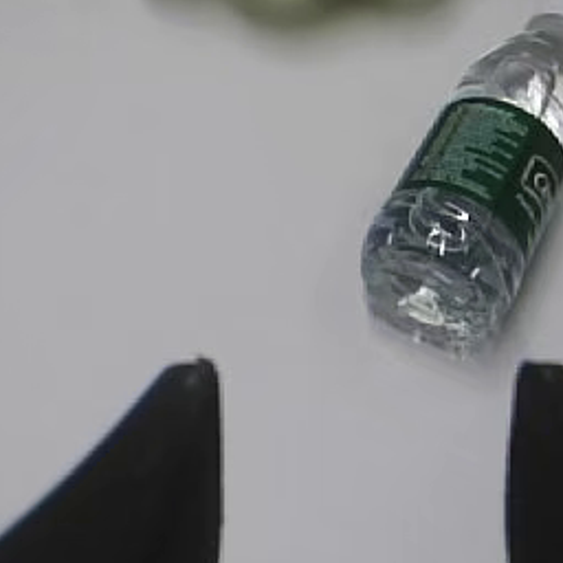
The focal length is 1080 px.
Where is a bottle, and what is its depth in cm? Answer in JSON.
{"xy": [449, 245], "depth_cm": 37.8}
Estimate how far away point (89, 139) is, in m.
0.472
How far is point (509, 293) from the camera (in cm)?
38.8
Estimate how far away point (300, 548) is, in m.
0.353
